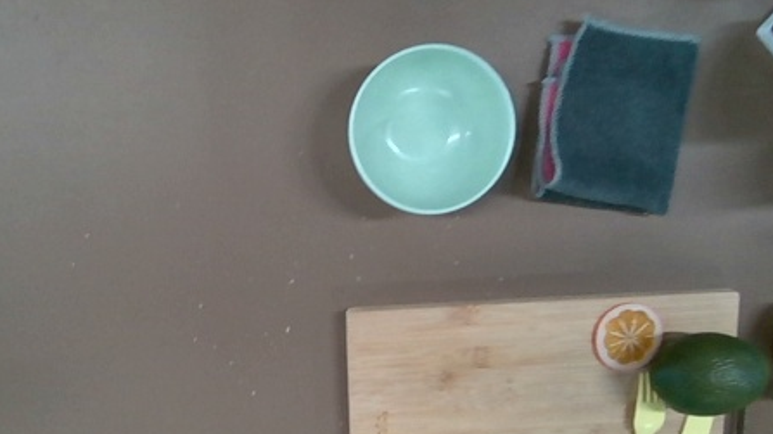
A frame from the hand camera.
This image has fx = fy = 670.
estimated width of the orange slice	2 inches
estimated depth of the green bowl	20 inches
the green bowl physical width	5 inches
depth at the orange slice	22 inches
